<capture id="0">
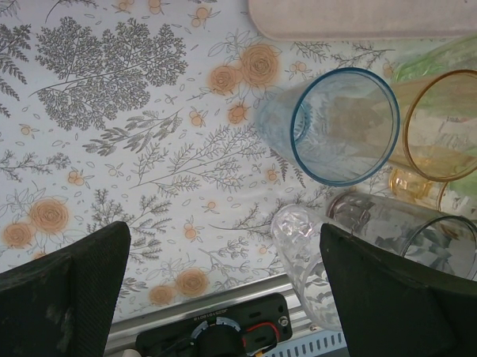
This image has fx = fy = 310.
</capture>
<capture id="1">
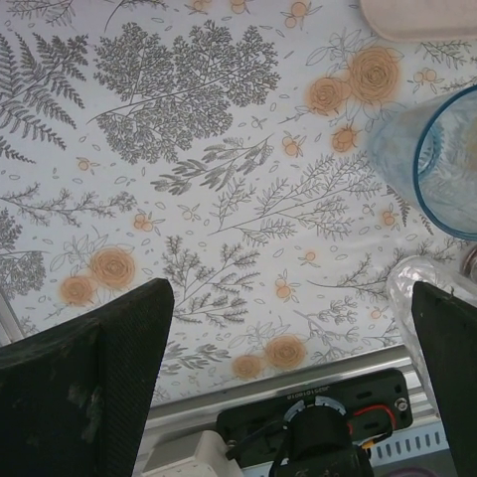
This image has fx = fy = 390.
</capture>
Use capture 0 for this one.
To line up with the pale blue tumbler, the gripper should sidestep right.
